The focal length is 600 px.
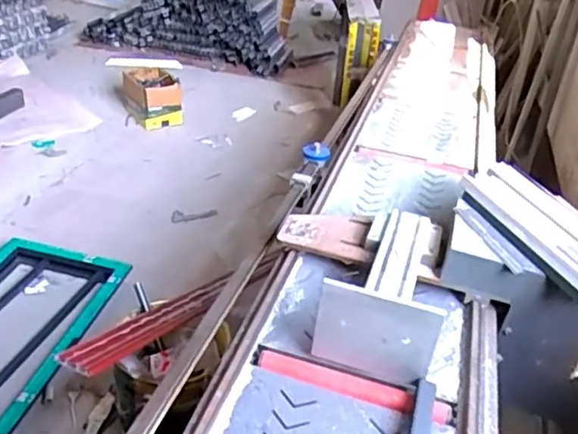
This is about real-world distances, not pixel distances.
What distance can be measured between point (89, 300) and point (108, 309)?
0.081 m

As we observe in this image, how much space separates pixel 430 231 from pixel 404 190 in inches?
13.09

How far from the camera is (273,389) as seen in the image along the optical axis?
93.2cm

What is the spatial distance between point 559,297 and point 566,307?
0.025m

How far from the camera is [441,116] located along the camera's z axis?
201.8cm

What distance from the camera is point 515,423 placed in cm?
174.3

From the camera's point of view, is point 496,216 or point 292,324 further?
point 496,216

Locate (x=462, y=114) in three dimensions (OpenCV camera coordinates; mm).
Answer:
(582, -343, 2062)

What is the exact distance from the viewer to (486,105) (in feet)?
6.895

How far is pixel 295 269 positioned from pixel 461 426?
1.388 feet

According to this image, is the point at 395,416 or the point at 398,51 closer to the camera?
the point at 395,416

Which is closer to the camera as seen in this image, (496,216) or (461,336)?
(461,336)

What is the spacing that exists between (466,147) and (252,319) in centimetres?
103.6

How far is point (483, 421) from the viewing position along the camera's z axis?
92.5cm

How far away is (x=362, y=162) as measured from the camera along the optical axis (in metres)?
1.690

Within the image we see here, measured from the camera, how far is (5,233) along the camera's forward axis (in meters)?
2.403

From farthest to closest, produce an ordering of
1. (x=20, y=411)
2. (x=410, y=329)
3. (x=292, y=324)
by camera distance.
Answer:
(x=20, y=411), (x=292, y=324), (x=410, y=329)

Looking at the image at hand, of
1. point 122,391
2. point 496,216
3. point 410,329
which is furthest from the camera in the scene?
point 122,391

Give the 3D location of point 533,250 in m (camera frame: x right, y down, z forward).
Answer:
(0.444, 0.061, 1.122)

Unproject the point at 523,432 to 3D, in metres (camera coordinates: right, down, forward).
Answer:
(0.660, 0.605, 1.738)

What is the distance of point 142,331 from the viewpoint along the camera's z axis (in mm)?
1372

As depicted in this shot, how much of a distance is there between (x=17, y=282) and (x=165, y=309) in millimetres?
847

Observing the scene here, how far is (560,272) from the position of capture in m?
1.070
